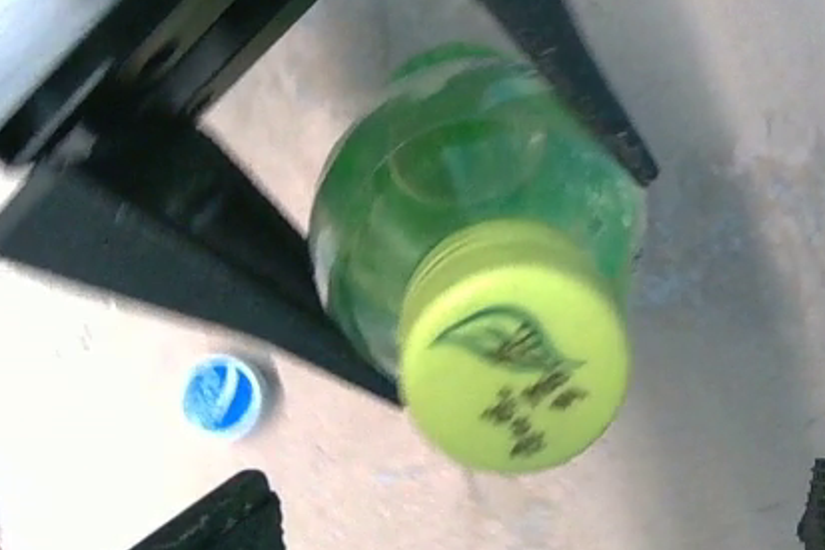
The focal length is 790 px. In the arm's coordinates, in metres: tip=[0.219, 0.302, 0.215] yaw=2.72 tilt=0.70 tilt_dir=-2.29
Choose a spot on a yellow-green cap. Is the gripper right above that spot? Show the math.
Yellow-green cap: pixel (512, 327)
Where the gripper would land: (533, 502)
Error right in the picture ~ -0.004 m
Error up in the picture ~ 0.022 m
Picture right, in the arm's axes = (cos(yaw), sin(yaw)) = (cos(2.72), sin(2.72)) = (-0.912, 0.409)
Picture up, in the arm's axes = (-sin(yaw), cos(yaw)) = (-0.409, -0.912)
Move = error right * picture right + error up * picture up = -0.004 * (-0.912, 0.409) + 0.022 * (-0.409, -0.912) = (-0.005, -0.022) m
Goal = tip + move = (0.219, 0.302) + (-0.005, -0.022) = (0.214, 0.280) m
Distance to move = sqrt((-0.005)**2 + (-0.022)**2) = 0.023 m
Lined up (within 0.02 m)? 0.023 >= 0.02, so no
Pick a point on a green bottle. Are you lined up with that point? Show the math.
Green bottle: pixel (472, 257)
Where the gripper would land: (533, 502)
Error right in the picture ~ -0.009 m
Error up in the picture ~ 0.031 m
Picture right, in the arm's axes = (cos(yaw), sin(yaw)) = (cos(2.72), sin(2.72)) = (-0.912, 0.409)
Picture up, in the arm's axes = (-sin(yaw), cos(yaw)) = (-0.409, -0.912)
Move = error right * picture right + error up * picture up = -0.009 * (-0.912, 0.409) + 0.031 * (-0.409, -0.912) = (-0.004, -0.032) m
Goal = tip + move = (0.219, 0.302) + (-0.004, -0.032) = (0.215, 0.270) m
Distance to move = sqrt((-0.004)**2 + (-0.032)**2) = 0.032 m
Lined up (within 0.02 m)? 0.032 >= 0.02, so no
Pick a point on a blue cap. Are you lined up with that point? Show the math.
Blue cap: pixel (226, 387)
Where the gripper would land: (533, 502)
Error right in the picture ~ -0.067 m
Error up in the picture ~ 0.016 m
Picture right, in the arm's axes = (cos(yaw), sin(yaw)) = (cos(2.72), sin(2.72)) = (-0.912, 0.409)
Picture up, in the arm's axes = (-sin(yaw), cos(yaw)) = (-0.409, -0.912)
Move = error right * picture right + error up * picture up = -0.067 * (-0.912, 0.409) + 0.016 * (-0.409, -0.912) = (0.055, -0.042) m
Goal = tip + move = (0.219, 0.302) + (0.055, -0.042) = (0.274, 0.260) m
Distance to move = sqrt(0.055**2 + (-0.042)**2) = 0.069 m
Lined up (within 0.02 m)? 0.069 >= 0.02, so no
